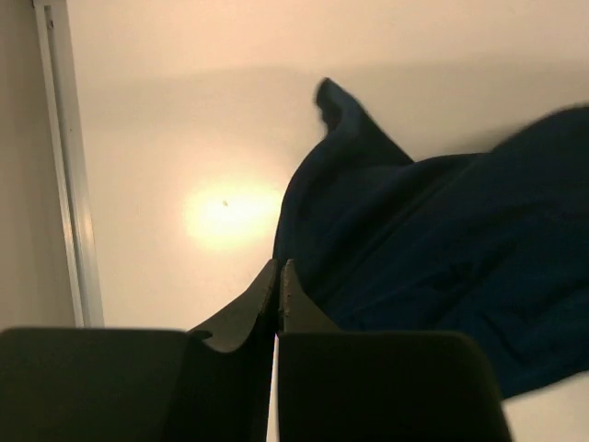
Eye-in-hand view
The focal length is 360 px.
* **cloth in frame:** Yes
